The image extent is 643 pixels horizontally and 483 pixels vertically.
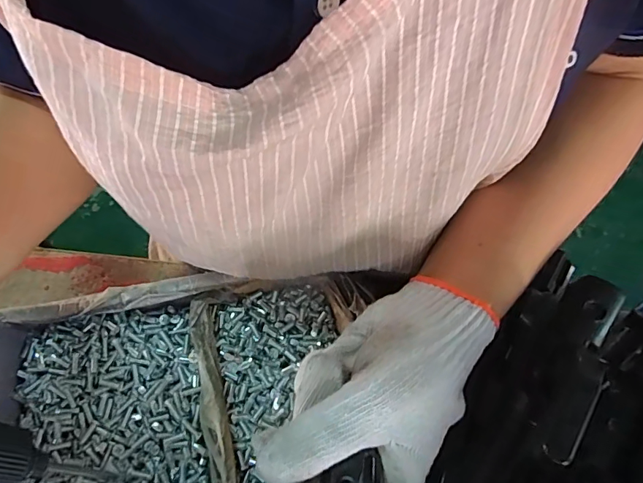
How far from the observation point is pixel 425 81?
19.4cm

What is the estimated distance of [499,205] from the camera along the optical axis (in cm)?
27.3

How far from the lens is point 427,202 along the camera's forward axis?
0.241 m

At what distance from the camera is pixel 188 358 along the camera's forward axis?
0.297m

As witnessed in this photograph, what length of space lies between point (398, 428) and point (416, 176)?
0.401ft

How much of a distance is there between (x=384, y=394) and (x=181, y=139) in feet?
0.462

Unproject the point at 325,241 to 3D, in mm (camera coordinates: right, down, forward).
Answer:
(1, 1, 248)

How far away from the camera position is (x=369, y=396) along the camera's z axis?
0.200 meters

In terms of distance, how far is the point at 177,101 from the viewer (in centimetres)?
16.6

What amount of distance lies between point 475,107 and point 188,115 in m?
0.121

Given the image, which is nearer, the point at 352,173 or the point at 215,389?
the point at 352,173

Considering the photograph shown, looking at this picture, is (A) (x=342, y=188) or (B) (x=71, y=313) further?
(B) (x=71, y=313)

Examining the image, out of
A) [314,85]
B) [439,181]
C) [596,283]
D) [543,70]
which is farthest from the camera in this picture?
[596,283]

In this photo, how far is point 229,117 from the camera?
0.176 meters

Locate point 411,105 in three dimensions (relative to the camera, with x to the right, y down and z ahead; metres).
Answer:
(0.037, -0.057, 0.198)

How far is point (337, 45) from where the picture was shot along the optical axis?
162 millimetres

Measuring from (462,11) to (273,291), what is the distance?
20.7cm

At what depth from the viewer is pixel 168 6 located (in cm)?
17.5

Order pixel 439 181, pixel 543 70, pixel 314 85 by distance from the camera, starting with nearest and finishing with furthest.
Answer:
pixel 314 85 < pixel 543 70 < pixel 439 181

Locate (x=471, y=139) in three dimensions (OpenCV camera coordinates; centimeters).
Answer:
(6.7, -4.5, 21.4)

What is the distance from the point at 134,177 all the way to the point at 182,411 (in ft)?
0.573

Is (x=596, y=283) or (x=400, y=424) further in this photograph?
(x=596, y=283)
